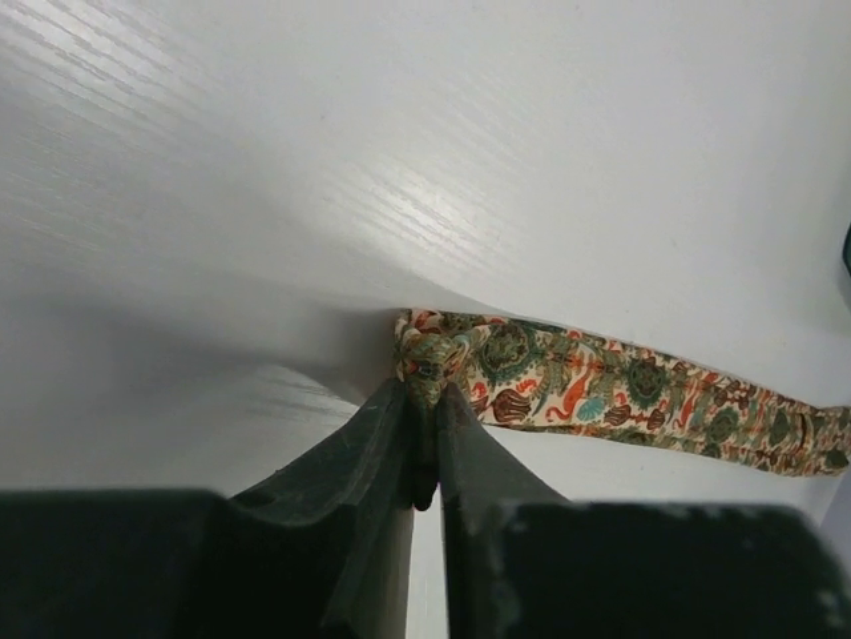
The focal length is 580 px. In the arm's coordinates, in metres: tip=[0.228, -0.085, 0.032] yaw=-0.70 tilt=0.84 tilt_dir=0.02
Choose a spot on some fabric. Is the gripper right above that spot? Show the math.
Fabric: pixel (547, 378)
Spot straight below the gripper: (373, 358)
Error right in the picture ≈ 0.069 m
Error up in the picture ≈ -0.027 m
Picture right, in the arm's axes = (cos(yaw), sin(yaw)) = (cos(-0.70), sin(-0.70)) = (0.765, -0.644)
Picture up, in the arm's axes = (-sin(yaw), cos(yaw)) = (0.644, 0.765)
Move = error right * picture right + error up * picture up = 0.069 * (0.765, -0.644) + (-0.027) * (0.644, 0.765) = (0.035, -0.065) m
Target = tip + move = (0.228, -0.085) + (0.035, -0.065) = (0.263, -0.150) m
Distance to move = sqrt(0.035^2 + (-0.065)^2) = 0.074 m
Lined up (within 0.02 m)? 0.074 >= 0.02, so no
